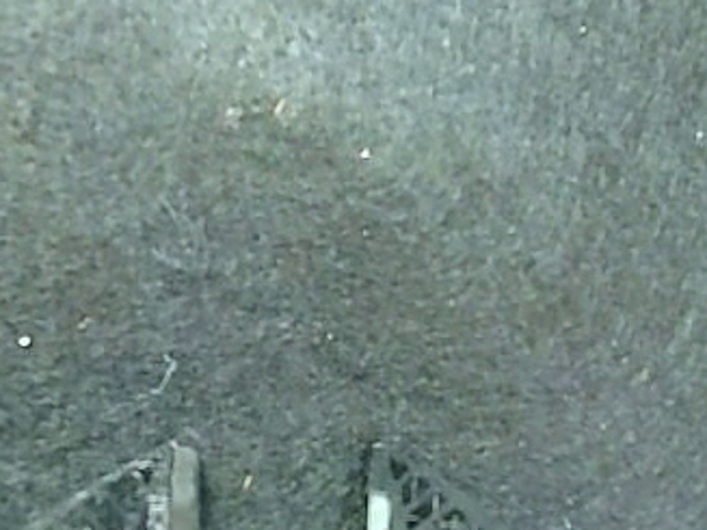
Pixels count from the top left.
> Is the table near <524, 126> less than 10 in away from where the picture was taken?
yes
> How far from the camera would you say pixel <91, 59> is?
5.4 in
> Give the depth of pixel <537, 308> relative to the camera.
6.0 in
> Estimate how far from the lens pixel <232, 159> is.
5.6 in
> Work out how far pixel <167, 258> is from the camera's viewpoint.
5.6 in
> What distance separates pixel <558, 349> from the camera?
6.0 in
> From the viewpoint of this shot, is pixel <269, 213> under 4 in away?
no
